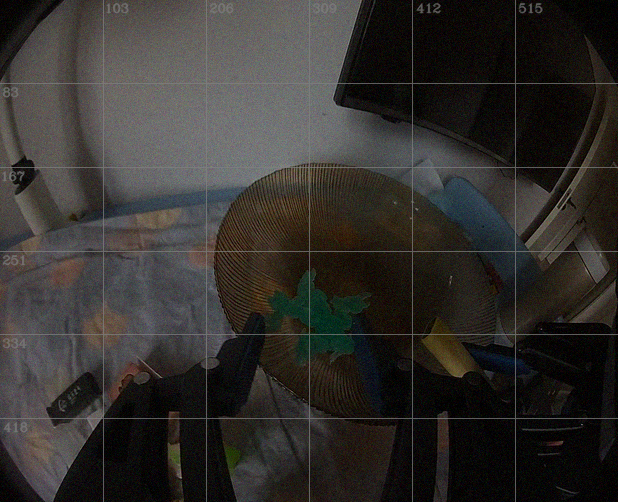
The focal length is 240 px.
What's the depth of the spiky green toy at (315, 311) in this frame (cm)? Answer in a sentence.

The camera's distance to the spiky green toy at (315, 311) comes out to 12.0 cm.

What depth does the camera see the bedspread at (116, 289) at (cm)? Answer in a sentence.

Along the camera's viewing axis, the bedspread at (116, 289) is 18.3 cm out.

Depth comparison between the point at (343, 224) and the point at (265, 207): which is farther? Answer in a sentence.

Between the point at (343, 224) and the point at (265, 207), the object deeper in the scene is the point at (343, 224).

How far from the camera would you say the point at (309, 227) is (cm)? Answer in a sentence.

By my estimate, the point at (309, 227) is 27.0 cm from the camera.

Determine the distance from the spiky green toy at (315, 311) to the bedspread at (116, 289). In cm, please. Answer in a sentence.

As the crow flies, the spiky green toy at (315, 311) to the bedspread at (116, 289) is 20.7 cm.

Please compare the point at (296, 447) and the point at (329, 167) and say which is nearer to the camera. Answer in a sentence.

Of the point at (296, 447) and the point at (329, 167), the camera is closer to the point at (296, 447).

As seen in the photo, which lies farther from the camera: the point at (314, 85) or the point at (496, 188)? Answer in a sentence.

Out of the point at (314, 85) and the point at (496, 188), the one further from the camera is the point at (496, 188).

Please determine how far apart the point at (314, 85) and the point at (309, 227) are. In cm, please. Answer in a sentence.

From the point at (314, 85) to the point at (309, 227) it is 17.5 cm.

